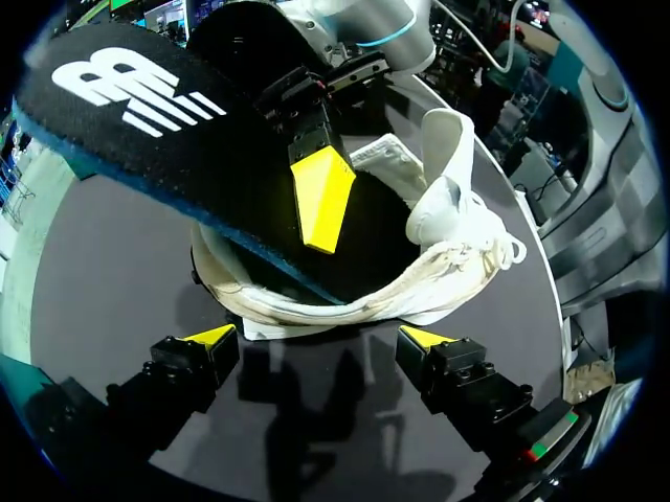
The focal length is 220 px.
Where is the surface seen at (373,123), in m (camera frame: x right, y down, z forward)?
(0.078, -0.220, 0.335)

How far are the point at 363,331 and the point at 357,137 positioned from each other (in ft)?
0.897

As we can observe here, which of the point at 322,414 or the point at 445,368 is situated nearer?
the point at 445,368

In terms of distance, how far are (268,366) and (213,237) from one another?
124 millimetres

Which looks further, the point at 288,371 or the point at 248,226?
the point at 288,371

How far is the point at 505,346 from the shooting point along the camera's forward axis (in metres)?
0.181

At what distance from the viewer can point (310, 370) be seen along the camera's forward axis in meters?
0.162

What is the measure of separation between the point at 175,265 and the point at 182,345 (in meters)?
0.156

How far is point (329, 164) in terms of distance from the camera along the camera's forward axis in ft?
0.273

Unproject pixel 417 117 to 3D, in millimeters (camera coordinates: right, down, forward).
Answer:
(189, -281, 380)

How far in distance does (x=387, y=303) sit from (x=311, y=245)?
0.060 m

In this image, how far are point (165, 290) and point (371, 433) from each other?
0.231 meters

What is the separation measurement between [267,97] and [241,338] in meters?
0.181

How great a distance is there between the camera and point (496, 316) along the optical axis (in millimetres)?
199

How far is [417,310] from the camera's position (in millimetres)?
140

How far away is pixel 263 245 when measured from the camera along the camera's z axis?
0.220ft

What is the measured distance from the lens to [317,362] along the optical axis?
16.5 centimetres

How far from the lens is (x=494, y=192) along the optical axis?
304 mm

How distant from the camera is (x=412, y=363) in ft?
0.291

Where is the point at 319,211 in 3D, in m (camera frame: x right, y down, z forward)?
(-0.003, -0.015, 0.082)

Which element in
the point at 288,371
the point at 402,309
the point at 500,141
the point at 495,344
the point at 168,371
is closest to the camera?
the point at 168,371

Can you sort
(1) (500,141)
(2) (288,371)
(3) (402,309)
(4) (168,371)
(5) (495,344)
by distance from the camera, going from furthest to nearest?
(1) (500,141) → (5) (495,344) → (2) (288,371) → (3) (402,309) → (4) (168,371)

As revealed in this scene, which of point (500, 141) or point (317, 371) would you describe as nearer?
point (317, 371)
